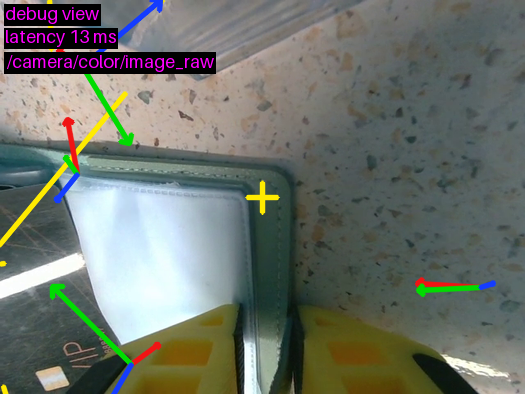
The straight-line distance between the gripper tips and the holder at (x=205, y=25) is 0.078 metres.
